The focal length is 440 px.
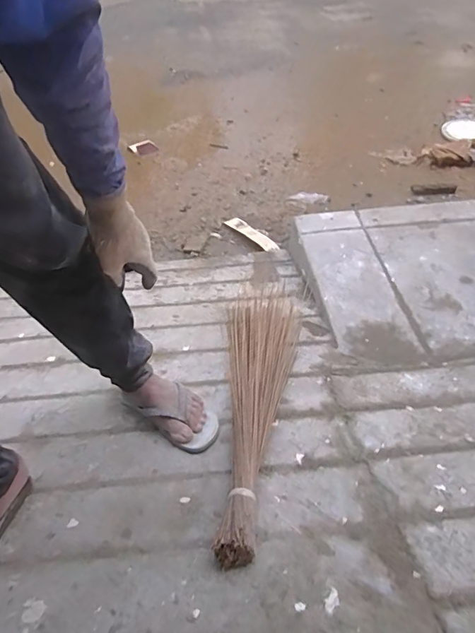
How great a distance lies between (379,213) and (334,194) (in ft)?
1.534

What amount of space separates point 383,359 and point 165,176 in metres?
1.406

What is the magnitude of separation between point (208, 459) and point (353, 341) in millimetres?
460

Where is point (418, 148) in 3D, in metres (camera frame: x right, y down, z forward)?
(0.840, -0.781, 2.057)

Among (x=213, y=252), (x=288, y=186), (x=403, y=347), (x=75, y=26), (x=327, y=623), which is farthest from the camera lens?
(x=288, y=186)

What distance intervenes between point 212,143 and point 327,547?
2102mm

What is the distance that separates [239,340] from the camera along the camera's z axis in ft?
3.331

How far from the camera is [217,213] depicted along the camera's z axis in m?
1.792

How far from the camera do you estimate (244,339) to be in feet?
3.284

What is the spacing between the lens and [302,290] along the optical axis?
4.133 ft

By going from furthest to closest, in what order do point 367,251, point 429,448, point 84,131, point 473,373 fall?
point 367,251, point 473,373, point 429,448, point 84,131

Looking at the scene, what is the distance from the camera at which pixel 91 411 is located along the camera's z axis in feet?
2.833

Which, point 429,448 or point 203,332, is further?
point 203,332

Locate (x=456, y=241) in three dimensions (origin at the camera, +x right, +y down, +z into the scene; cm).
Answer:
(63.8, -21.7, 128.6)

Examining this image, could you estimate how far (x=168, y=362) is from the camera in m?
1.000

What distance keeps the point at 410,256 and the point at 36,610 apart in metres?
1.144

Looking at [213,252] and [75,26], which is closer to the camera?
[75,26]

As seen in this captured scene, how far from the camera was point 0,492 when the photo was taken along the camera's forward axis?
2.068 ft

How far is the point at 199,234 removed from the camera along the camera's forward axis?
5.463 feet

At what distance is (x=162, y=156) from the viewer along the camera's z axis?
2.070 metres

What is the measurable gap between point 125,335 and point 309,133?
6.089 feet

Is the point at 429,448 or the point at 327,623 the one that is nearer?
the point at 327,623

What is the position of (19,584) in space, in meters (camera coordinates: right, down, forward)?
(-0.286, 0.352, 0.580)
